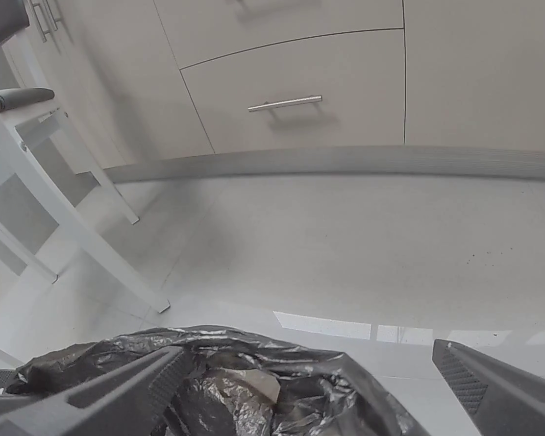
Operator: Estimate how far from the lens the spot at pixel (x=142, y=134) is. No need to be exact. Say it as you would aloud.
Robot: sixty-seven centimetres
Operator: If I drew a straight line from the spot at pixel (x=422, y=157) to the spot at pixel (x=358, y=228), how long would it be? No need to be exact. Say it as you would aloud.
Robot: twenty-three centimetres
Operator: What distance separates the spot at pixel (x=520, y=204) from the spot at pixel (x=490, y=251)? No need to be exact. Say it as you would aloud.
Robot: seventeen centimetres
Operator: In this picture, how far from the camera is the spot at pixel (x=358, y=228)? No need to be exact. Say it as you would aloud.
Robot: forty-eight centimetres
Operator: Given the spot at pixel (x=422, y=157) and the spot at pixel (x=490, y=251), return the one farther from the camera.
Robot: the spot at pixel (x=422, y=157)
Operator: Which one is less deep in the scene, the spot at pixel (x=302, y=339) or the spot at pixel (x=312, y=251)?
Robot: the spot at pixel (x=302, y=339)
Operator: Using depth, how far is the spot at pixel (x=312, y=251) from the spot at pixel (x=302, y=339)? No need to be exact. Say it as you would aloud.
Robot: seventeen centimetres
